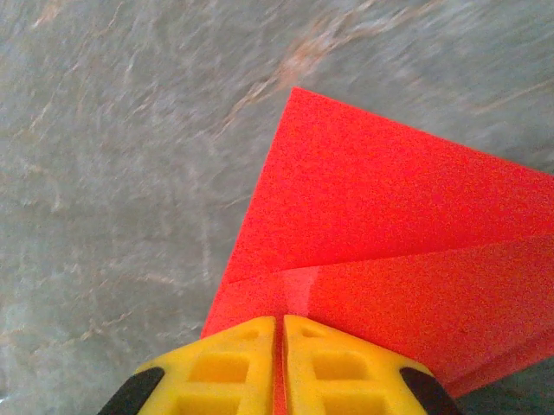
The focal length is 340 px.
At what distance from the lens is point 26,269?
205 mm

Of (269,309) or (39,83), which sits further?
(39,83)

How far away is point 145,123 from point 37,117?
4.11 inches

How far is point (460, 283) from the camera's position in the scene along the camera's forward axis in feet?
0.22

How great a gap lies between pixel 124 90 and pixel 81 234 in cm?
7.4

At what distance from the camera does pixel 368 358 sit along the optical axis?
6.7 centimetres

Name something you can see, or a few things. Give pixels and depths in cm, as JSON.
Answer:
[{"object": "folded red paper", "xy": [390, 224], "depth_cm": 7.5}]

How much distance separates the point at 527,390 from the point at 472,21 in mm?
73

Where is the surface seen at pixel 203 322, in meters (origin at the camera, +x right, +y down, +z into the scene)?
(-0.026, 0.040, 0.115)

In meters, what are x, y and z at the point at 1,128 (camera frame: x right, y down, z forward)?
(-0.185, -0.051, 0.222)

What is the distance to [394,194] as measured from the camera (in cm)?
7.5

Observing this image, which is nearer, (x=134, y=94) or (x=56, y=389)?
(x=134, y=94)

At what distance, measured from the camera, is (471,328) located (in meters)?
0.07

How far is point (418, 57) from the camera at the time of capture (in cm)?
7.3

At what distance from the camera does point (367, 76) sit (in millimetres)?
80

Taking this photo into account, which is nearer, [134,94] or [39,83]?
[134,94]

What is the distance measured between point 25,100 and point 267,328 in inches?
8.23

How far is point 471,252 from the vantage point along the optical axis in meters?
0.07
